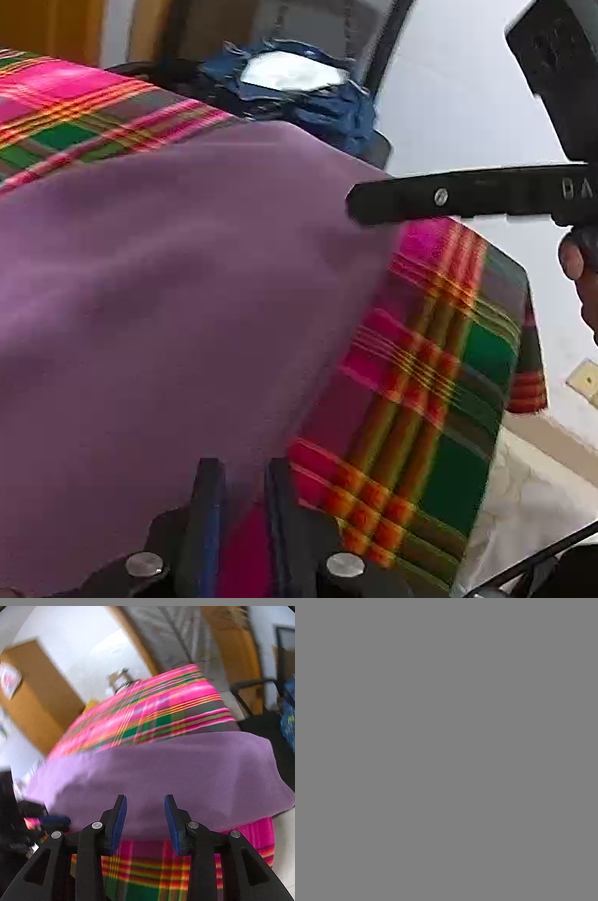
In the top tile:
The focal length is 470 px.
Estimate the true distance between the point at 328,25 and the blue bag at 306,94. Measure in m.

0.196

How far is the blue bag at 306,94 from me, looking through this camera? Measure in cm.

65.1

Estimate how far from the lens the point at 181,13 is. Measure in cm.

76.8

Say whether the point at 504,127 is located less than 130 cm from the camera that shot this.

Yep.

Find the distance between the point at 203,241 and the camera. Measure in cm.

20.2

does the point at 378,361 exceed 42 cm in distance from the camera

Nope.

